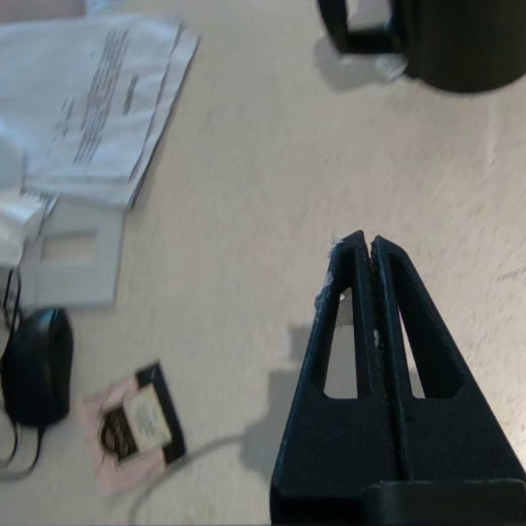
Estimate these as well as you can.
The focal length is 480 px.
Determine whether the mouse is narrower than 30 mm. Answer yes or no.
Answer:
No
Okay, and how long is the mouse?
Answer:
Approx. 117 mm
